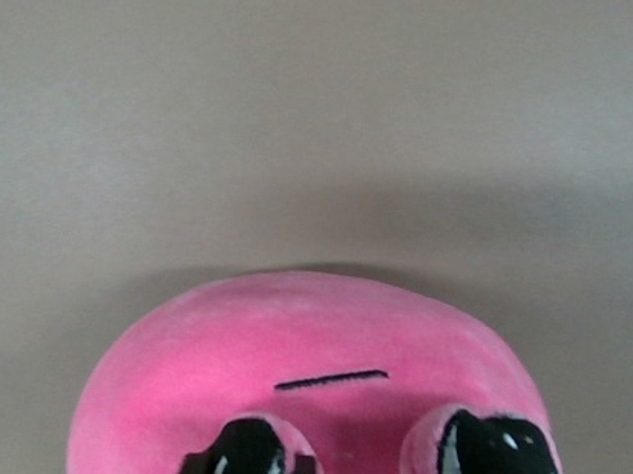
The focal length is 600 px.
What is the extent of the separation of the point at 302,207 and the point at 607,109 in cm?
15.2

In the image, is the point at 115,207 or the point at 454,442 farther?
the point at 115,207

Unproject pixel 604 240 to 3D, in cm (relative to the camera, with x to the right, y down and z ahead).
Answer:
(14.1, 0.2, 30.0)

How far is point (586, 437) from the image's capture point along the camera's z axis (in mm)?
309

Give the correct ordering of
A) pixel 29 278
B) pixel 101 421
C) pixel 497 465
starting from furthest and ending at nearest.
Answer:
pixel 29 278, pixel 101 421, pixel 497 465

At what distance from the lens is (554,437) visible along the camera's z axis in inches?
12.09

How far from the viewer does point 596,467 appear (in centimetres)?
31.1

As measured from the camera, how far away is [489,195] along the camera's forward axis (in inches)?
11.53

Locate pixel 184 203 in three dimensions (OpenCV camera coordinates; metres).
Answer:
(-0.063, -0.016, 0.282)

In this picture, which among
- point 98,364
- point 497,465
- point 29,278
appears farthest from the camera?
point 29,278

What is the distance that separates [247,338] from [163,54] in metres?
0.145

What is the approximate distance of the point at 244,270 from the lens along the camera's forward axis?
286 mm

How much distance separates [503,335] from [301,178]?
128 mm

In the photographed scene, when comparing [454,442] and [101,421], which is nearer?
[454,442]

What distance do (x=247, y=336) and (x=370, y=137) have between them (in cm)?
12.5

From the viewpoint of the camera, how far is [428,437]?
0.537 feet

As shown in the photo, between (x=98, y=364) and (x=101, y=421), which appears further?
(x=98, y=364)

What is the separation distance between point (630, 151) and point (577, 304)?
78 millimetres

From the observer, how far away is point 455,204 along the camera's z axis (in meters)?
0.292

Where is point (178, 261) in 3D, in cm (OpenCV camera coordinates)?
(-6.7, 1.2, 28.4)

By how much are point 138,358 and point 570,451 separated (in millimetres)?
229

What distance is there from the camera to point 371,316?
8.73 inches

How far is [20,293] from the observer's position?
0.916ft
